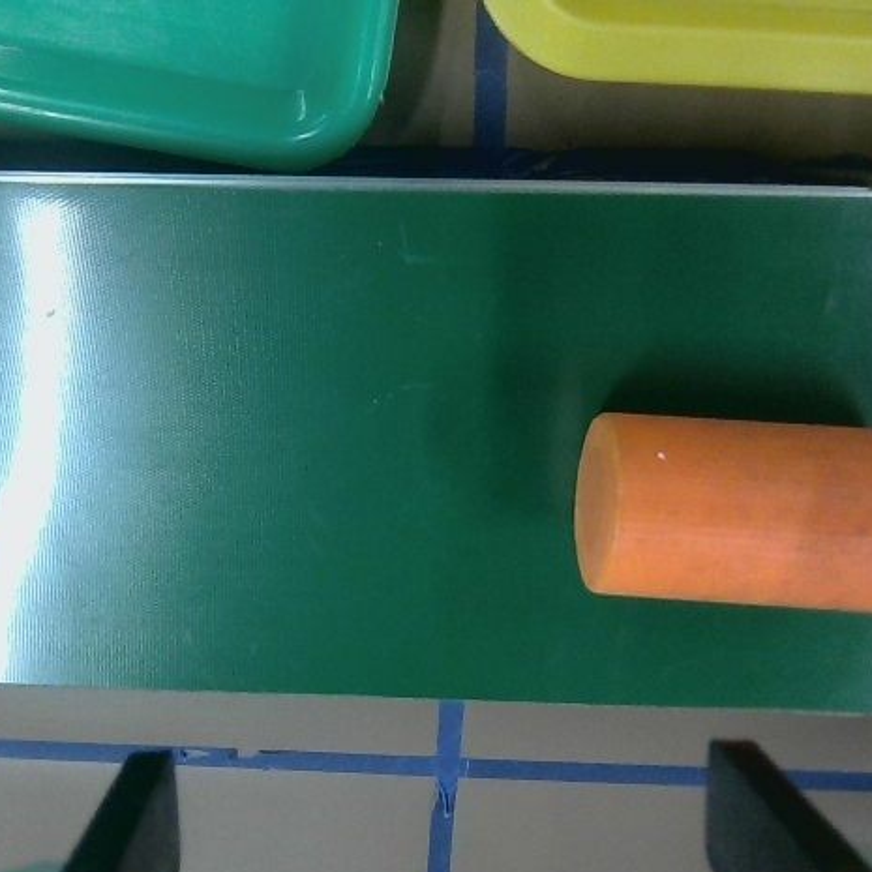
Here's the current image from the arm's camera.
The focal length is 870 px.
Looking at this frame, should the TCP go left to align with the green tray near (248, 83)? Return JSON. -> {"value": true}
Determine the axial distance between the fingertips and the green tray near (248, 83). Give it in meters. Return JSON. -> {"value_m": 0.123}
